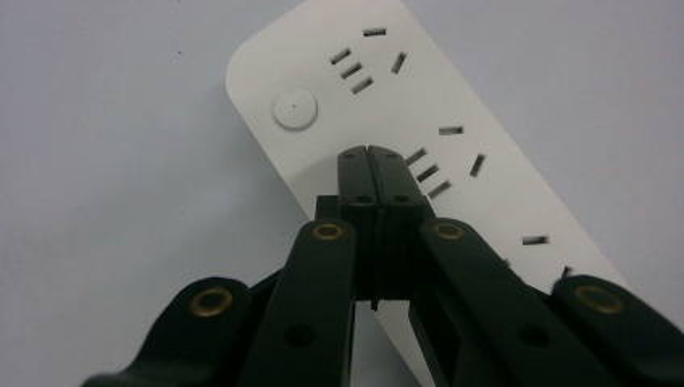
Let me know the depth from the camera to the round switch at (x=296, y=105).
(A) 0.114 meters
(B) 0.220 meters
(A) 0.114 meters
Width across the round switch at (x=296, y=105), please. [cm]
1.4 centimeters
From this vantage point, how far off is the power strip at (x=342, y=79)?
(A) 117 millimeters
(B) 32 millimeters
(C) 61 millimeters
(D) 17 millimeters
(A) 117 millimeters
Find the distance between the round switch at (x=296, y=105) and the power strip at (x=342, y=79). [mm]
18 millimeters
